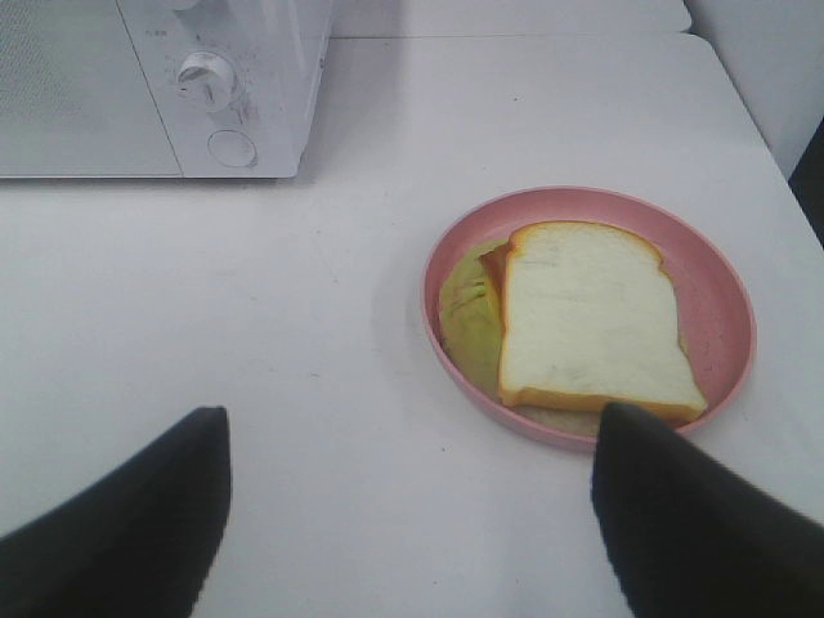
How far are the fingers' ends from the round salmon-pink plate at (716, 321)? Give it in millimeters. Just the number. 365
